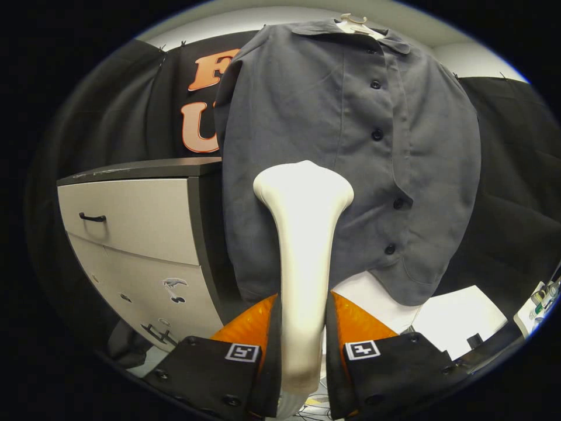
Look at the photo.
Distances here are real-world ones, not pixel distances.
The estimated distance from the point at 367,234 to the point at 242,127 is 23.1 cm.
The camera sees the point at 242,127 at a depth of 21.7 cm.
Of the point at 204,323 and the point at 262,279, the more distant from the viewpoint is the point at 204,323.
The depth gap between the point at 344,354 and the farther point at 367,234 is 18.0 cm.
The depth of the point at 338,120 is 21.8 cm.
